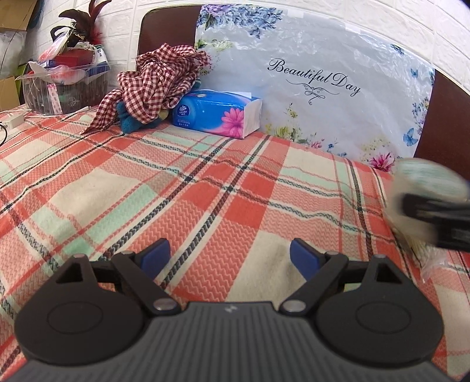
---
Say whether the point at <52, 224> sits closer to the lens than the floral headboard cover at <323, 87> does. yes
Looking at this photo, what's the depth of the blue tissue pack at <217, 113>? 12.7 inches
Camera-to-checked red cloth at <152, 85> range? 10.9 inches
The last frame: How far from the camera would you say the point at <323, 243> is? 6.7 inches
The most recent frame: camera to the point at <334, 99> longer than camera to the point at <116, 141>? yes
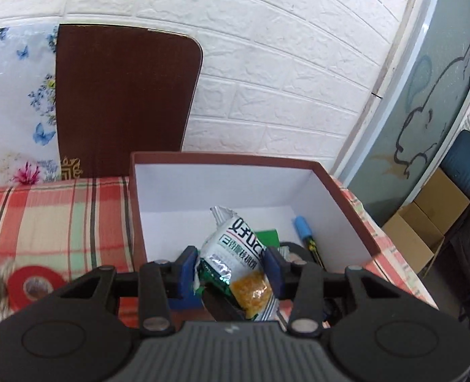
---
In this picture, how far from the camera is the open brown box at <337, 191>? 13.8 inches
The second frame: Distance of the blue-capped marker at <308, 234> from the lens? 15.2 inches
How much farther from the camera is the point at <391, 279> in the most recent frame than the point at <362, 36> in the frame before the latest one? 5.3 inches
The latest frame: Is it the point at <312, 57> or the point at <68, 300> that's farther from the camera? the point at <312, 57>
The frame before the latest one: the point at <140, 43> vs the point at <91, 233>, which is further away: the point at <140, 43>
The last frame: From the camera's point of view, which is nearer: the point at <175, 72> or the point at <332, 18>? the point at <175, 72>
